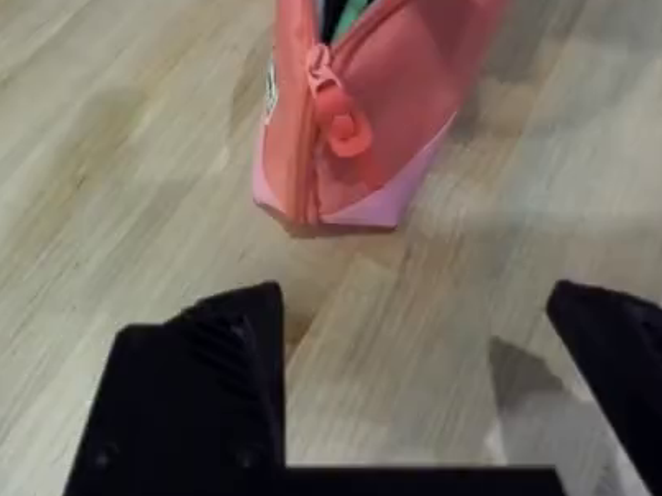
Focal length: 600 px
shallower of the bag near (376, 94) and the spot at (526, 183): The bag near (376, 94)
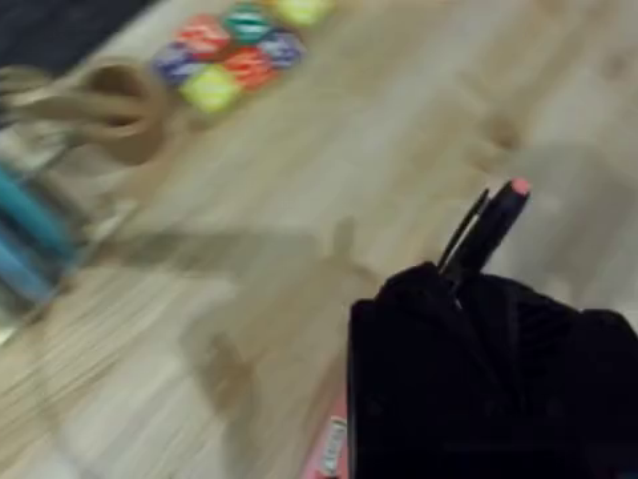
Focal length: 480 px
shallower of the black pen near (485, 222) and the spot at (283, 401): The black pen near (485, 222)
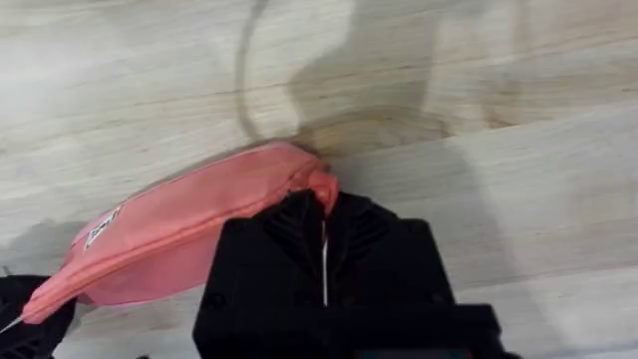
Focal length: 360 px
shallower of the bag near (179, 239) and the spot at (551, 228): The bag near (179, 239)
